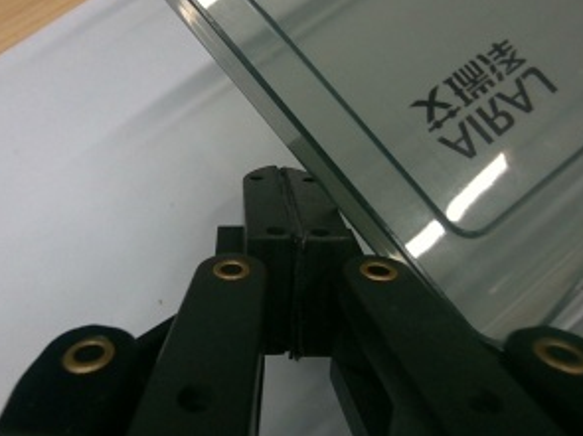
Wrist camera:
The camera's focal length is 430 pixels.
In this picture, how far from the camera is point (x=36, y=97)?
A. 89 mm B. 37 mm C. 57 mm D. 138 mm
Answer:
D
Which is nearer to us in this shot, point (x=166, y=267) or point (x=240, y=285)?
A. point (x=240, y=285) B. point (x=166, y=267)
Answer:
A
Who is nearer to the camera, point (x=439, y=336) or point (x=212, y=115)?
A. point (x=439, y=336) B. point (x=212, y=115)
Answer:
A
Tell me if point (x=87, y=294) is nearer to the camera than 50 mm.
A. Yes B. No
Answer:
B
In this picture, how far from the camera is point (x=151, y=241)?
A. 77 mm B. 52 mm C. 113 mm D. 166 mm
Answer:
C
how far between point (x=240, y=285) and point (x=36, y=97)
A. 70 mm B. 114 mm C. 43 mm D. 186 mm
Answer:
B
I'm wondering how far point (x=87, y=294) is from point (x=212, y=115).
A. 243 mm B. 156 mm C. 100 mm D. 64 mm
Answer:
D
